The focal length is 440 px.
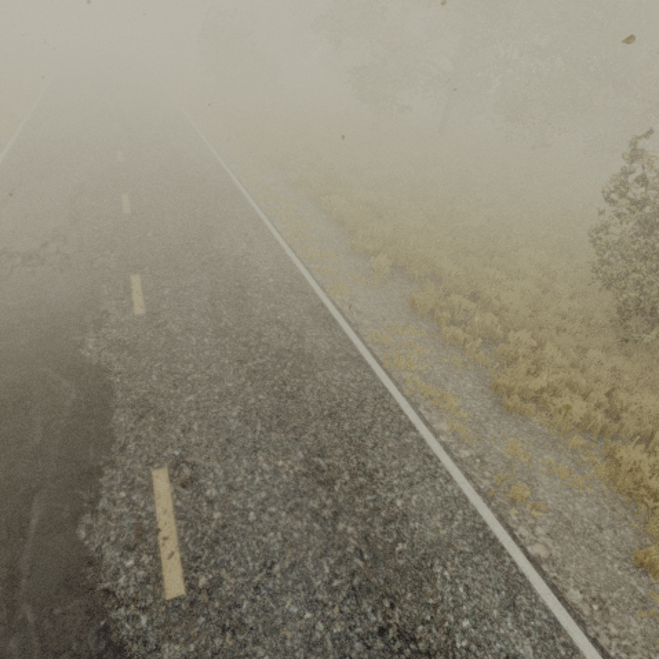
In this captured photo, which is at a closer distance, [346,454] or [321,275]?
[346,454]

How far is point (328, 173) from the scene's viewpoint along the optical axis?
53.6 ft

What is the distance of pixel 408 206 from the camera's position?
1532 centimetres

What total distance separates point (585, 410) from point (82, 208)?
12.3 metres

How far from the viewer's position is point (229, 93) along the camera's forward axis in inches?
1308

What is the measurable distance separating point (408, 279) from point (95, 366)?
717cm

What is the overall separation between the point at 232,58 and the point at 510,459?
3480 cm

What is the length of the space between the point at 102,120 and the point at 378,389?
2009 centimetres

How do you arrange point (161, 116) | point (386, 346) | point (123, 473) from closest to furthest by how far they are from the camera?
point (123, 473)
point (386, 346)
point (161, 116)

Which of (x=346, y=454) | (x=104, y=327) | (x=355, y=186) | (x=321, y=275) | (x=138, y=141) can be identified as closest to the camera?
(x=346, y=454)

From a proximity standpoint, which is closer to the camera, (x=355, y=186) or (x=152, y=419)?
(x=152, y=419)

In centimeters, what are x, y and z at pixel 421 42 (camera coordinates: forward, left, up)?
(2630, -573, 1795)

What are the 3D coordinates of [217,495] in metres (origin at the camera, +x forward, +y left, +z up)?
(5.29, 1.30, -1.92)

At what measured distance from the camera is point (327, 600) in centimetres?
453

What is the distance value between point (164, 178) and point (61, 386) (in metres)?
9.93

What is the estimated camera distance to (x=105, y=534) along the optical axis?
479 cm

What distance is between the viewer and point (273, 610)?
4.40m

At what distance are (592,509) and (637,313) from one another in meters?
4.82

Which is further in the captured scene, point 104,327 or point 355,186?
point 355,186

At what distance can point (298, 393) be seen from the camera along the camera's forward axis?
6.86 m

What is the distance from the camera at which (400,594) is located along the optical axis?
4673mm
